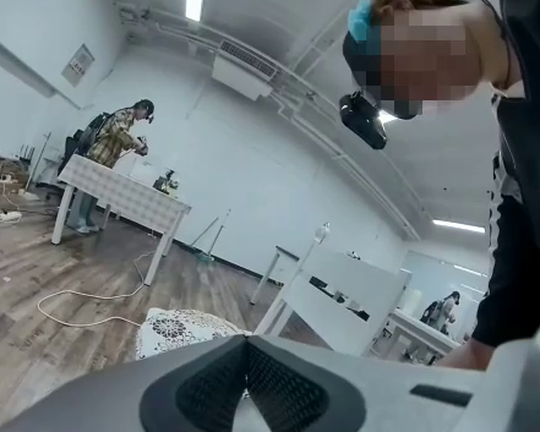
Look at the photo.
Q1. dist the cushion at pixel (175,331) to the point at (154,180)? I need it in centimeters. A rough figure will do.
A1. I get 200 cm.

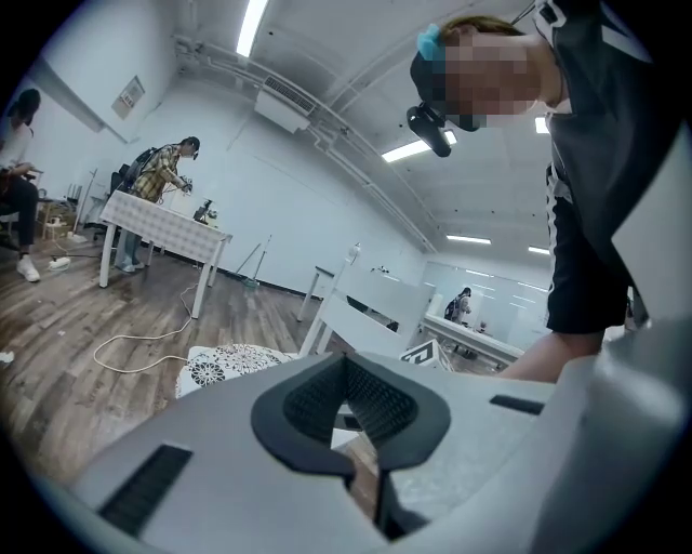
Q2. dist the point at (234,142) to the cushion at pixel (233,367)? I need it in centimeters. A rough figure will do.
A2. I get 347 cm.

